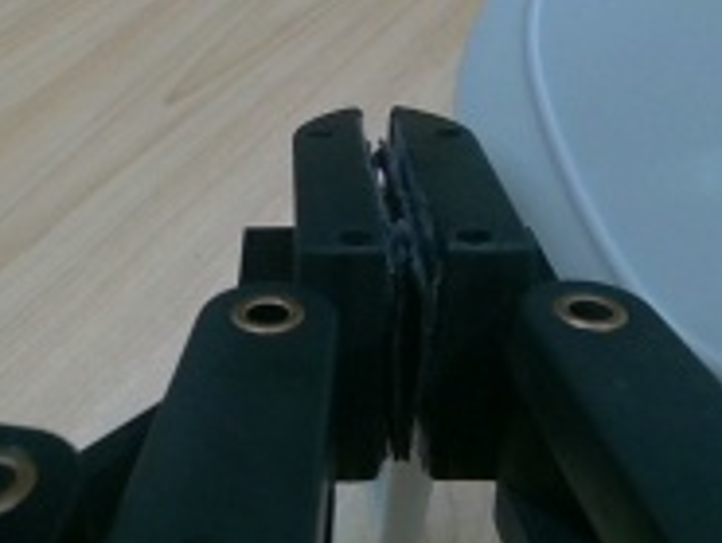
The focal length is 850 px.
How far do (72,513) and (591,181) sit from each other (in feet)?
0.233

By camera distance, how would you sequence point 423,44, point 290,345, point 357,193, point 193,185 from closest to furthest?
point 290,345 → point 357,193 → point 193,185 → point 423,44

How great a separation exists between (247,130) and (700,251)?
0.576ft

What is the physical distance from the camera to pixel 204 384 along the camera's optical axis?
66mm

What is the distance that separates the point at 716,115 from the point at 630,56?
13 millimetres

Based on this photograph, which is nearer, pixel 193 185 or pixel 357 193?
pixel 357 193

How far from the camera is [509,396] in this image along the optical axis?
0.083 metres

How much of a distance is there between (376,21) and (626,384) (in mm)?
230

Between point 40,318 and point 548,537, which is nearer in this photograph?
point 548,537

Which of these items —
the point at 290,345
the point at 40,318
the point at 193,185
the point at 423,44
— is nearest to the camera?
the point at 290,345

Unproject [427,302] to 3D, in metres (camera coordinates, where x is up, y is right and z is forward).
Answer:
(-0.003, 0.006, 0.083)

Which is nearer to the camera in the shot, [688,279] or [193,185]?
[688,279]

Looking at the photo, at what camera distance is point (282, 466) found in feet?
0.191

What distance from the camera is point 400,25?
10.82 inches

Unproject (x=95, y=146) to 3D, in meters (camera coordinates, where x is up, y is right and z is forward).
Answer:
(0.039, -0.082, 0.255)

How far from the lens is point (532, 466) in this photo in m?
0.078

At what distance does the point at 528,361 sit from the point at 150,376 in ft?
0.514

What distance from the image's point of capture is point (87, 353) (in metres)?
0.217

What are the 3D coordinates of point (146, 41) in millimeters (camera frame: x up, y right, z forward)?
(78, -73, 279)

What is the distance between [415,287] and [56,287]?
16.8 cm

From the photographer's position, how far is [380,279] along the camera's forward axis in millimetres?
83

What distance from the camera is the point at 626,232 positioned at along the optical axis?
0.333 feet

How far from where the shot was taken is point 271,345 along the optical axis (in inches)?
2.77
